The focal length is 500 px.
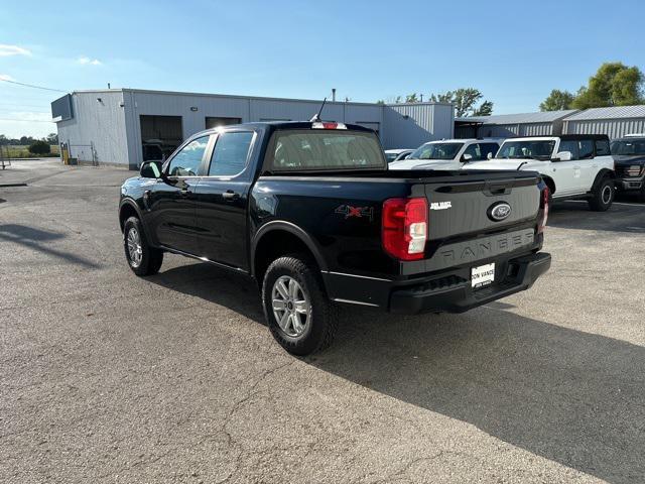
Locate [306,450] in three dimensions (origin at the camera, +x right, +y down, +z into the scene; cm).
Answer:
(-9, 117, 282)

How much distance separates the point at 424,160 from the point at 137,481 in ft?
38.7

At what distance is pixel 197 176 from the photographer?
5.27 metres

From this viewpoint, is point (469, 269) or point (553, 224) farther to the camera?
point (553, 224)

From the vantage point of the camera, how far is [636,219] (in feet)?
36.7

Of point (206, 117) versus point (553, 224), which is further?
point (206, 117)

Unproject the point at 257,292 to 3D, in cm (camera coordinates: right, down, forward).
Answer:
(-77, 60, 597)

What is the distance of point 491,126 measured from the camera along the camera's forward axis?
44688 mm

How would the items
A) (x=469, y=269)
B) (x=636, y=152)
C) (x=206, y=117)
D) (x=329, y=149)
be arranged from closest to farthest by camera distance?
(x=469, y=269) < (x=329, y=149) < (x=636, y=152) < (x=206, y=117)

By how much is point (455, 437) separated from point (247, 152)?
3.00m

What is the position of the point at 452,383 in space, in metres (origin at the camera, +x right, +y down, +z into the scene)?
(0.92, 1.01, 3.59)

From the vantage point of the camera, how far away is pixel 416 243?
3.28 m

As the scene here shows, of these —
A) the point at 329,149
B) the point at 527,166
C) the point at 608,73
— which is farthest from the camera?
the point at 608,73

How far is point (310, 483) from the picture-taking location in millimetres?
2525

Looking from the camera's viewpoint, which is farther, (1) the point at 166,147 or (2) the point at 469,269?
(1) the point at 166,147

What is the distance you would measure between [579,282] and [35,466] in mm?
5855

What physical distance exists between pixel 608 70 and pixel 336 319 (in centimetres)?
7848

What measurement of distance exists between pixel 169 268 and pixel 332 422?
474 cm

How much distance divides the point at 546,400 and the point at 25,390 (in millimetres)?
3579

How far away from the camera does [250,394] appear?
3.46 metres

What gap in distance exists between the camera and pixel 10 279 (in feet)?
21.6

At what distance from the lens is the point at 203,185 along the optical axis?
5105 mm

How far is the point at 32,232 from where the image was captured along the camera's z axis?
10.2 meters
